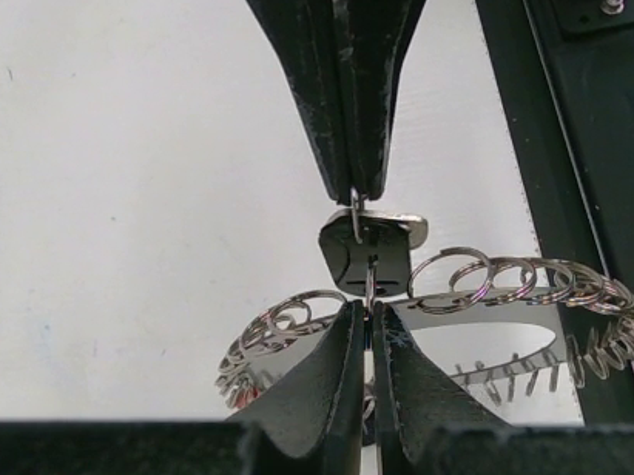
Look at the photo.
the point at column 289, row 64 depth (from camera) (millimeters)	106
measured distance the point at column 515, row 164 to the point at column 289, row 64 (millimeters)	286
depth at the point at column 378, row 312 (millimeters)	139
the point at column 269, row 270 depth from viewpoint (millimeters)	365
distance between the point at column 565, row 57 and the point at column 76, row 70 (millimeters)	344
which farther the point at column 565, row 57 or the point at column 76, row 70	point at column 76, row 70
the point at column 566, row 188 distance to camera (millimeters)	354
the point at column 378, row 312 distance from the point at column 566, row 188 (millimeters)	259
